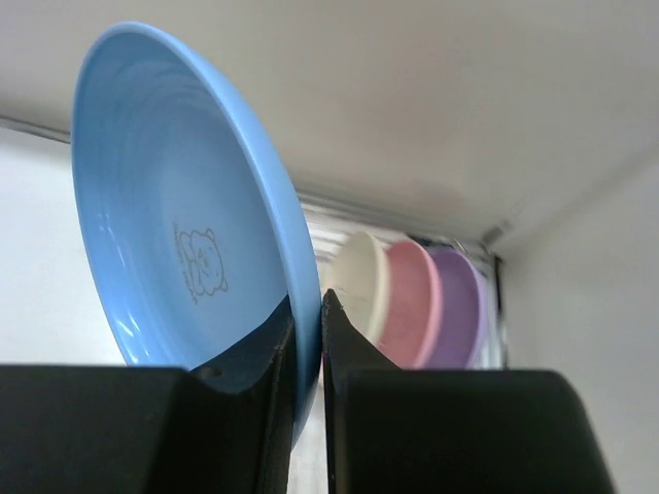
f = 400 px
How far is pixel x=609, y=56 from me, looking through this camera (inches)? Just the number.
16.2
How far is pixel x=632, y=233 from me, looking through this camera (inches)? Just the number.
19.9
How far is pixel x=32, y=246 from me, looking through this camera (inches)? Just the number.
21.6
